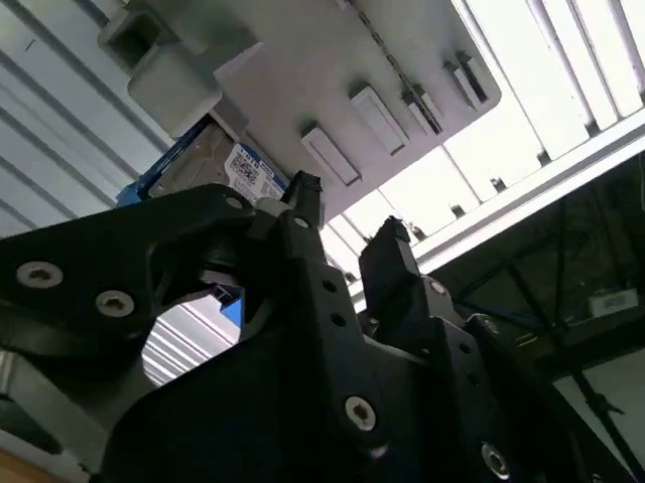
Identify the one closer to the camera: the spot at (x=310, y=192) or the disk near (x=217, y=161). Format: JSON

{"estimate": "spot at (x=310, y=192)"}

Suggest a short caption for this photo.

Black gripper beside a grey fixture

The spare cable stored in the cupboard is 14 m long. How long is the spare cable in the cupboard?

14 m

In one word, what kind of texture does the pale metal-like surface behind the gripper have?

Ridged

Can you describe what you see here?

Black gripper jaws with silver screws are in front of a grey slotted fixture and a metallic item with a white printed label, with a ridged pale surface behind them.

